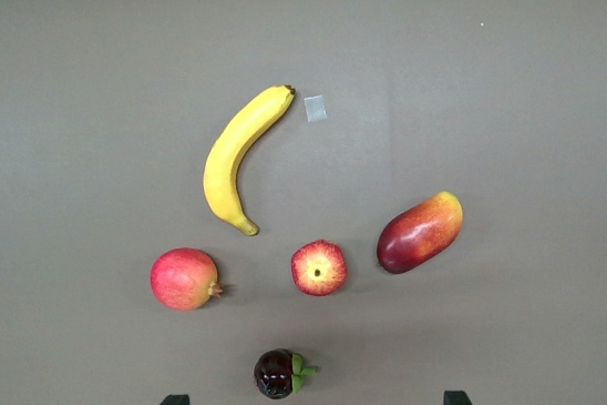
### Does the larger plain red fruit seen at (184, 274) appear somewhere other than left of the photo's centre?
No

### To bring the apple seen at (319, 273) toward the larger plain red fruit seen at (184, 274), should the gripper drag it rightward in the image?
No

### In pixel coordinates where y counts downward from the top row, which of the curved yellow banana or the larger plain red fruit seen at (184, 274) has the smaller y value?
The curved yellow banana

